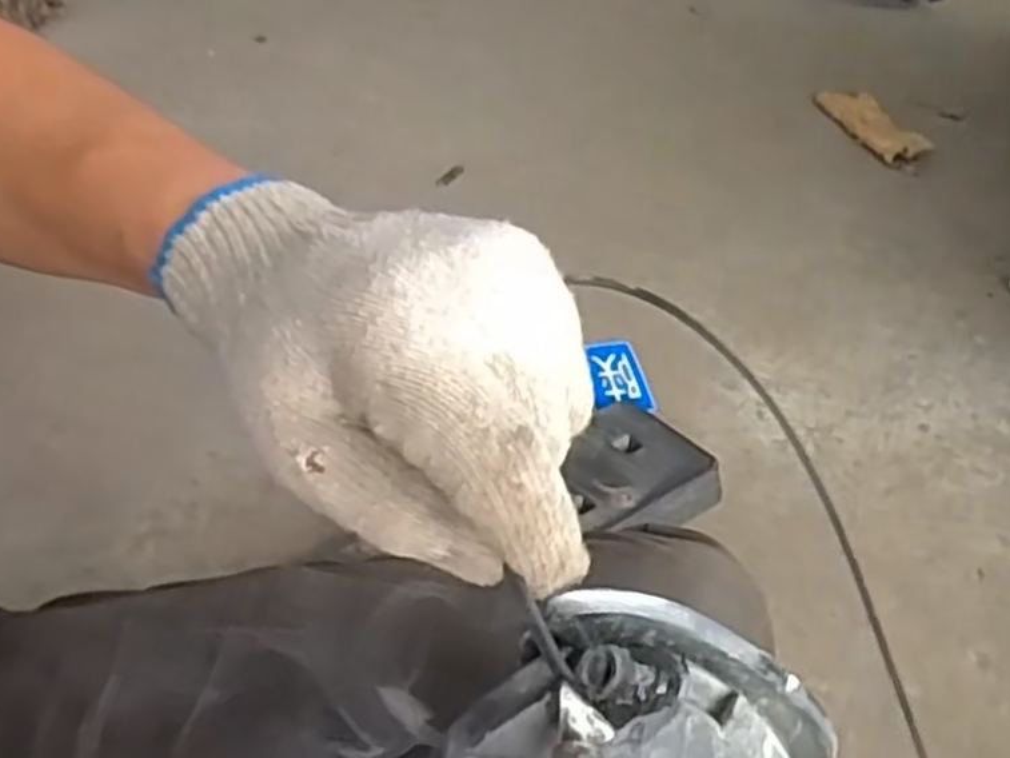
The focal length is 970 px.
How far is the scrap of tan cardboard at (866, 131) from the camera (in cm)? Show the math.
Edge pixels: (817, 93), (913, 169)
Actual size: about 23.0 cm
Apparent size = sqrt((913 - 817)^2 + (169 - 93)^2) = 122 px
Depth = focal length * actual size / apparent size = 970 * 23.0 / 122 = 182.9 cm
